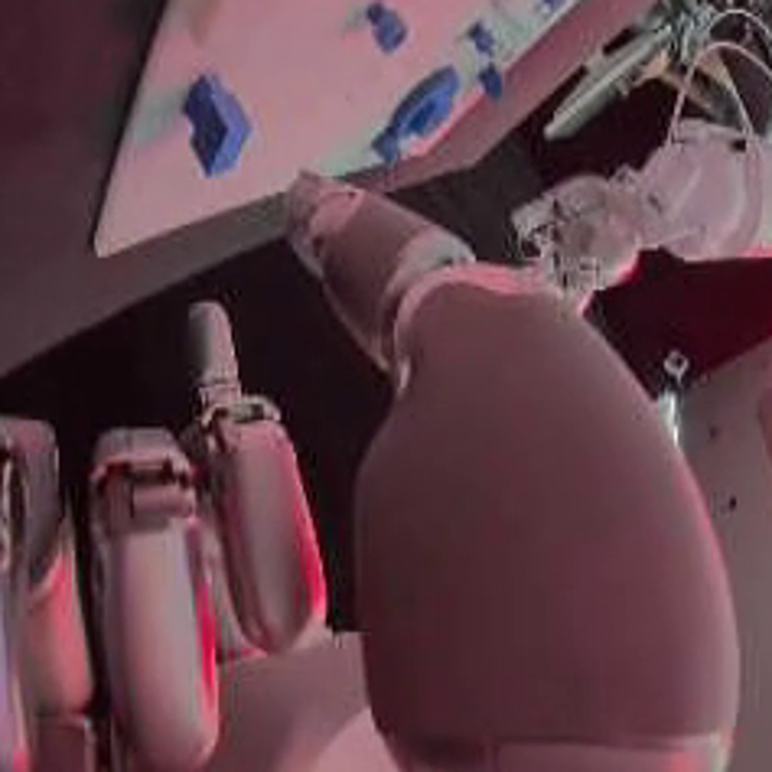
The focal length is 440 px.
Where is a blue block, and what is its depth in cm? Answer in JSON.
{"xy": [216, 118], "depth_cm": 14.2}
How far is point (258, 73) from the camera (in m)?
0.16
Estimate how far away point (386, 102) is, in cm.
27.4
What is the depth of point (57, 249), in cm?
17.8
